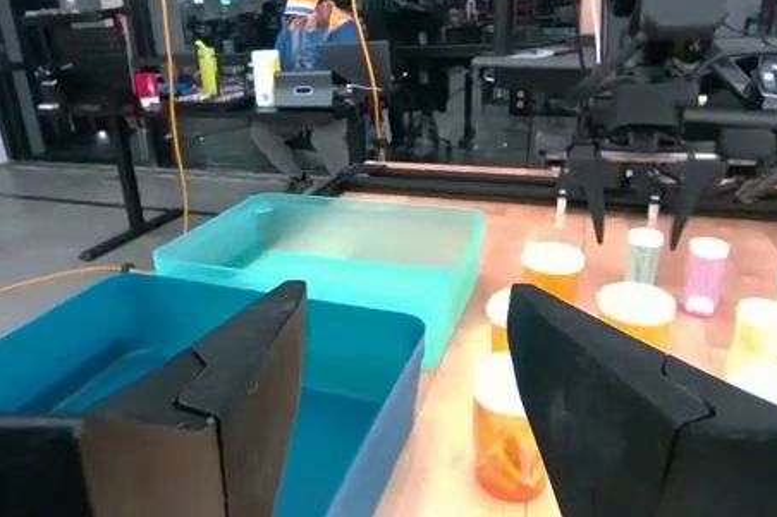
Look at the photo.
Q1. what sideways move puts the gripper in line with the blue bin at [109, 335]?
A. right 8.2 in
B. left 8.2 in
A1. B

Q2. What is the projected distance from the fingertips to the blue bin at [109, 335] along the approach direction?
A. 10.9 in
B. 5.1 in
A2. A

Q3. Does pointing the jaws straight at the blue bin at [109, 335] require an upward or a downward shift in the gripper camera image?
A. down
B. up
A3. A

